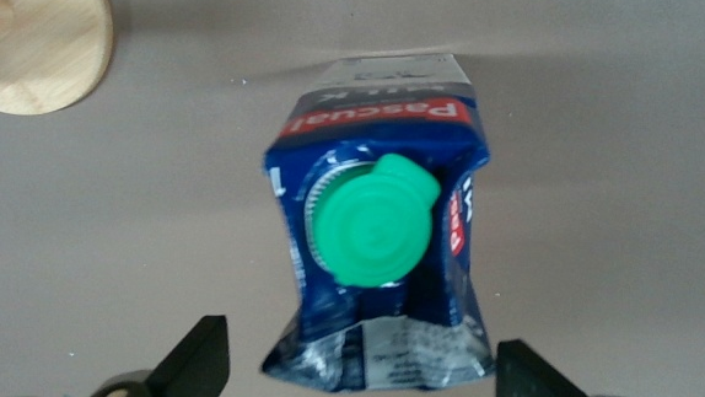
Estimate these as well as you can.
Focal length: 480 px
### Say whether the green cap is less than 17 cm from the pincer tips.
yep

